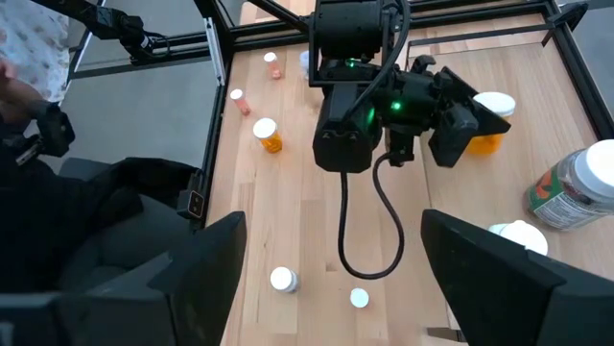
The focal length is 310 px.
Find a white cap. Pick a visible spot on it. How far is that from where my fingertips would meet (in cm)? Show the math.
Where the fingertips would meet: at (338, 227), depth ≈ 10.9 cm
White cap: at (593, 166), depth ≈ 27.5 cm
Forward = object depth - fingertip depth = 27.5 - 10.9 = 16.6 cm
Right of the fingertips ≈ 24.4 cm
Down from the fingertips ≈ -2.5 cm
Total distance = √(forward² + right² + down²) = √(16.6² + 24.4² + (-2.5)²) = 29.6 cm
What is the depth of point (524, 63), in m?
0.467
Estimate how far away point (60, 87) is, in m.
2.181
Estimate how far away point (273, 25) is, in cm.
78.9
